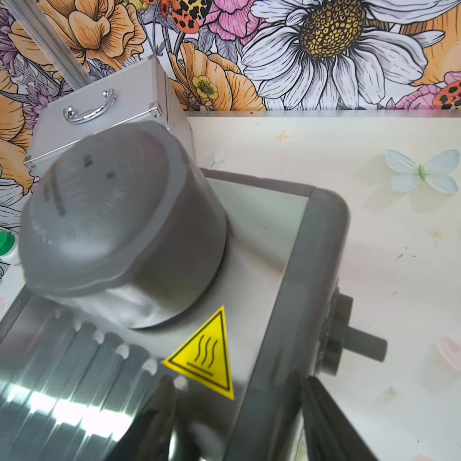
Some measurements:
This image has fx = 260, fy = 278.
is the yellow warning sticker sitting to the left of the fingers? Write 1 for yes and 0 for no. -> 1
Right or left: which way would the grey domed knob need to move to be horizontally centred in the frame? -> right
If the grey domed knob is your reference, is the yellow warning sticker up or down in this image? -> down
